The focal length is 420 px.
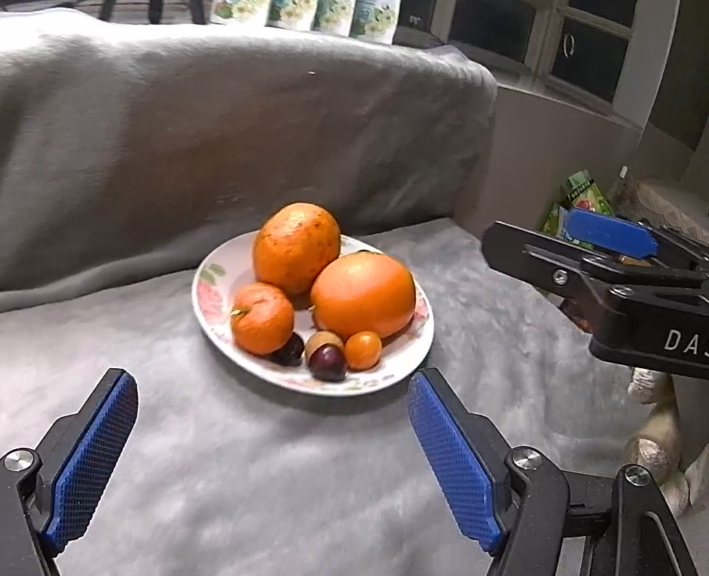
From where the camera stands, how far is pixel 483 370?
32.7 cm

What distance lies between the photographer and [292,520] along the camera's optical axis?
19.9 centimetres

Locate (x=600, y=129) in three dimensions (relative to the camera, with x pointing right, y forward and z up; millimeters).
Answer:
(518, 711, 303)

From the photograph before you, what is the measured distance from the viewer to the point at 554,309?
0.418 m

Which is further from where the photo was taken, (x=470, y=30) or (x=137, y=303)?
(x=470, y=30)

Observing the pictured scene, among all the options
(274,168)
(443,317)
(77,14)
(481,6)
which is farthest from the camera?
(481,6)

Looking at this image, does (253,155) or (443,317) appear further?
(443,317)

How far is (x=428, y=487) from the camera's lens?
23.3cm

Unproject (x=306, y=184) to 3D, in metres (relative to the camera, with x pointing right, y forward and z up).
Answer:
(-0.042, 0.371, 0.094)

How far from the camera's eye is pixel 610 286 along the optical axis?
0.099m

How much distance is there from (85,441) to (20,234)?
9.60 inches

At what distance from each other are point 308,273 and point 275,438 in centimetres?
11.7

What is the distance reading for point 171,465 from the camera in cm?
20.3

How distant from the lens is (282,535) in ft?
0.625

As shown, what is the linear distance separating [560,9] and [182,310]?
208.2 cm

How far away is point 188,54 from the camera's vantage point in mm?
235

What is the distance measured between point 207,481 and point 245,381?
0.077m
